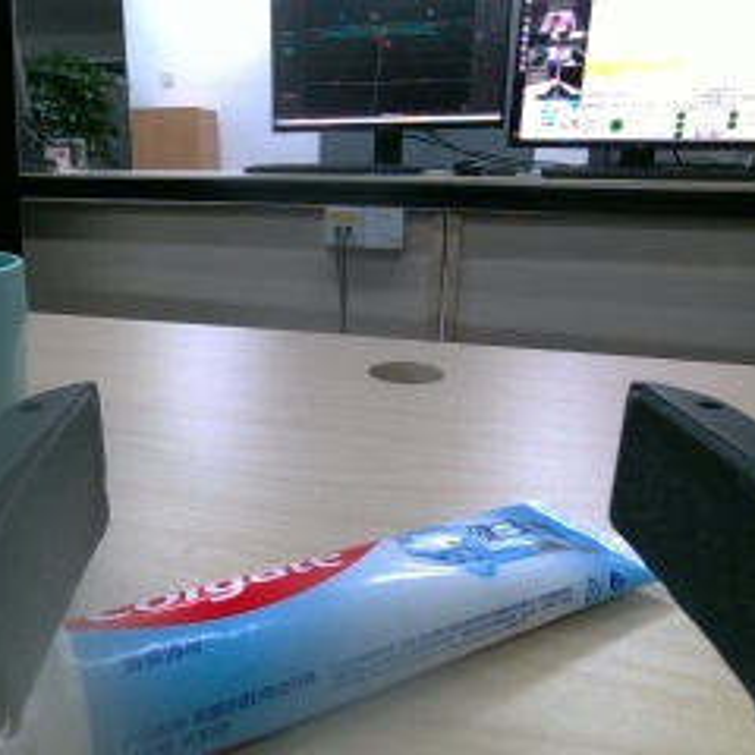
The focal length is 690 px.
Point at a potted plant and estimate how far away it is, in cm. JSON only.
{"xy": [73, 86], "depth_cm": 222.9}
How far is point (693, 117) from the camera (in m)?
1.475
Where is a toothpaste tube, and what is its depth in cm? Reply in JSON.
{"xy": [224, 659], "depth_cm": 15.3}
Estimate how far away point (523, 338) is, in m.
1.477
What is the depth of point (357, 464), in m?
0.317
